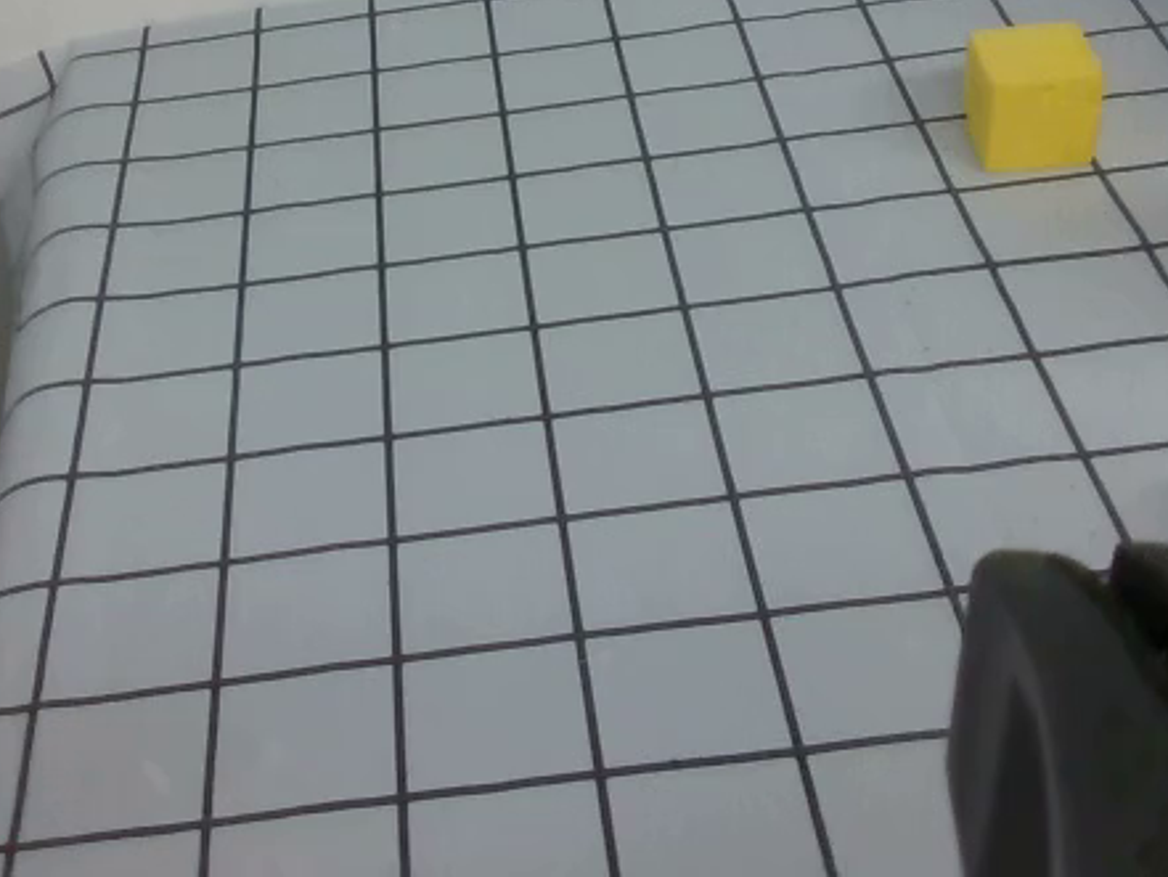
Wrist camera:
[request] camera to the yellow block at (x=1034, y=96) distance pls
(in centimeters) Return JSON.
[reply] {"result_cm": 56.0}
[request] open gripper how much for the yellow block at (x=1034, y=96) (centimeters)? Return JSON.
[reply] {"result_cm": 4.7}
